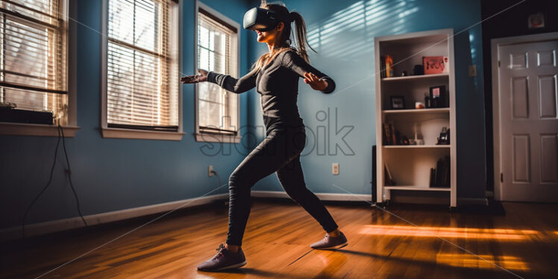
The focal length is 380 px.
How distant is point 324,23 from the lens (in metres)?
4.53

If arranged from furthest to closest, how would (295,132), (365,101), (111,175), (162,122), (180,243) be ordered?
1. (365,101)
2. (162,122)
3. (111,175)
4. (180,243)
5. (295,132)

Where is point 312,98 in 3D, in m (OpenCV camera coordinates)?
(0.41, -0.50, 4.55)

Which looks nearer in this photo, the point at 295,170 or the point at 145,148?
the point at 295,170

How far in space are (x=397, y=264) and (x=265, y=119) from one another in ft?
3.04

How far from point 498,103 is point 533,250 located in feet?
10.2

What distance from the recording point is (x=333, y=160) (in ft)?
14.5

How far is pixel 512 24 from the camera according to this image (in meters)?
4.62

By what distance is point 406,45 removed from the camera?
13.4 ft

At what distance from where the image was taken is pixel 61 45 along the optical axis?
101 inches

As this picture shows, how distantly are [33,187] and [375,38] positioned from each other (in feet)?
10.7

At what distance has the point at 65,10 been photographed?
2564 mm

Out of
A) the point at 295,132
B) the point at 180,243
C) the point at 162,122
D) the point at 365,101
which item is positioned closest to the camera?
the point at 295,132

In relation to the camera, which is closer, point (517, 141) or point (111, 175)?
point (111, 175)

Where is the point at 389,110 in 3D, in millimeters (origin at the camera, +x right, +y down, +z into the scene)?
(1125, -294, 3838)

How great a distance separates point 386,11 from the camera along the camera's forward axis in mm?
4238

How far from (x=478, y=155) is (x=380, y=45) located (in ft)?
5.02

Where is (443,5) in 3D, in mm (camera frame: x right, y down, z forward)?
(1763, -1436, 4023)

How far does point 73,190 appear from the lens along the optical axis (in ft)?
8.41

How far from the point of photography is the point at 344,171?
4.35m

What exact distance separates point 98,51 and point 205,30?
4.99 ft

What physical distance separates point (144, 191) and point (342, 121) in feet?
7.65

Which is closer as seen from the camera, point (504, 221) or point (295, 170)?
point (295, 170)
